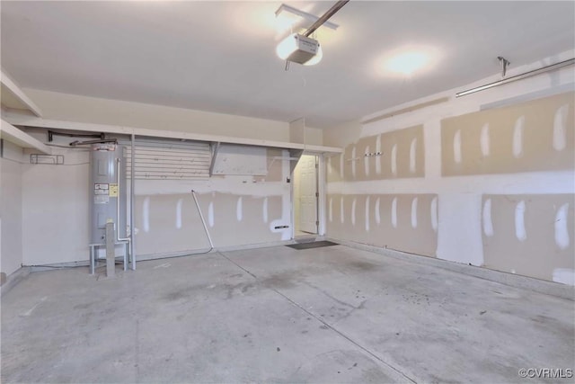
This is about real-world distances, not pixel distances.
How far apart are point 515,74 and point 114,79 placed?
528 centimetres

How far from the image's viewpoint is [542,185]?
3.31 metres

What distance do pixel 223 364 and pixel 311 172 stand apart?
5.66 metres

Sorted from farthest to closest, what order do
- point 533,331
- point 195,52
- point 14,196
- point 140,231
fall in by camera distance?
point 140,231, point 14,196, point 195,52, point 533,331

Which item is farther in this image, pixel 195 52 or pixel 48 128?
pixel 48 128

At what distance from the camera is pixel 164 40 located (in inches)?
113

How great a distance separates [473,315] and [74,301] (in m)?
4.07

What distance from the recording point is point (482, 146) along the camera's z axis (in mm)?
3863

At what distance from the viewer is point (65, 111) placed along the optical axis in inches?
173

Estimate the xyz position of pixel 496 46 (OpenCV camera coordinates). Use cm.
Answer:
(225, -157, 299)

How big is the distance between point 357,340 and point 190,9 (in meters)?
3.06

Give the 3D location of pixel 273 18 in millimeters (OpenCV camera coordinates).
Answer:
(-125, -1559, 2494)

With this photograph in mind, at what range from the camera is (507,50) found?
309 cm

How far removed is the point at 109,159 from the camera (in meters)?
4.19

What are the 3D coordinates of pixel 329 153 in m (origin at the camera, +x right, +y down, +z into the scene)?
(0.99, -0.92, 6.57)

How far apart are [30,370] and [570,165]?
5224 millimetres

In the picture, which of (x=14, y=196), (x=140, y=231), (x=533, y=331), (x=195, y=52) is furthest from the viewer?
(x=140, y=231)

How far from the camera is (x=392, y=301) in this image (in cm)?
295

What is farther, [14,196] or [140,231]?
[140,231]

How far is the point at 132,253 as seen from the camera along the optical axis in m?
4.30

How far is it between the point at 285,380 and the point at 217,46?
10.2 ft

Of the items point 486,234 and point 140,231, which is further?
point 140,231

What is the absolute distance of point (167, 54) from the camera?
3.15m
